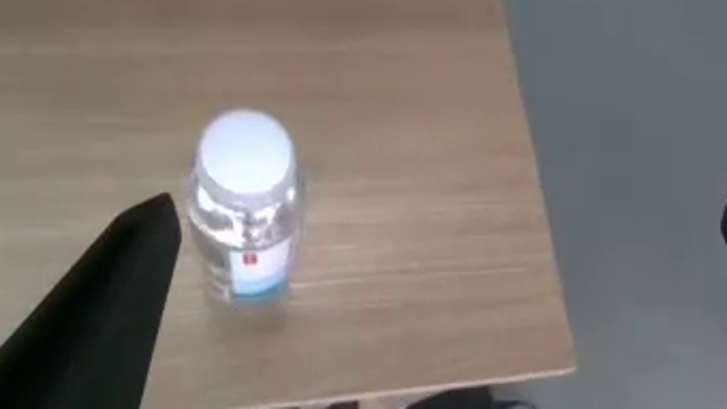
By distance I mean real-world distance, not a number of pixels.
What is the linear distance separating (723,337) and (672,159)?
1.302ft

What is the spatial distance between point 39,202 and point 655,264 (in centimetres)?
124.7

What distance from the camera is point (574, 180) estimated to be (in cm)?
144.0

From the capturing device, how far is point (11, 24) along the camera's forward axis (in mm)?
500

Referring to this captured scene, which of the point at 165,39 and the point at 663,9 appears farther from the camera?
the point at 663,9

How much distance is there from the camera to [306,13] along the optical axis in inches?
21.66

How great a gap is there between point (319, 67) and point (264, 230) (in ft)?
0.827

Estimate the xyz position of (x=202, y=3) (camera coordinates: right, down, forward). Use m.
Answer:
(-0.121, -0.150, 0.536)

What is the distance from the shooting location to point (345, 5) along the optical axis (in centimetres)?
55.9

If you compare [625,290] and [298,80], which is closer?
[298,80]

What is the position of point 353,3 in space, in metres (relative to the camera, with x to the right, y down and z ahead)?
(-0.007, -0.158, 0.561)

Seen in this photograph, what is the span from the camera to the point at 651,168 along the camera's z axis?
58.36 inches

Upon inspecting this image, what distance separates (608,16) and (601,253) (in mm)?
592

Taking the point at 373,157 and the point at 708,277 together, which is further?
the point at 708,277

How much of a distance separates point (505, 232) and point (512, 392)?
32.63 inches

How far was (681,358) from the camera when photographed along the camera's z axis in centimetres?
132.5

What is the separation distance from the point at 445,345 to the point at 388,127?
16.7cm

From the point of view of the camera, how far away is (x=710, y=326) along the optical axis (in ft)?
4.463

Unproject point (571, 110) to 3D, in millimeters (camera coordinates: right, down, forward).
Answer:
(453, -203, 1505)

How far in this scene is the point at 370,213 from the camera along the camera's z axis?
0.498 meters

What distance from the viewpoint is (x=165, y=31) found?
521 millimetres
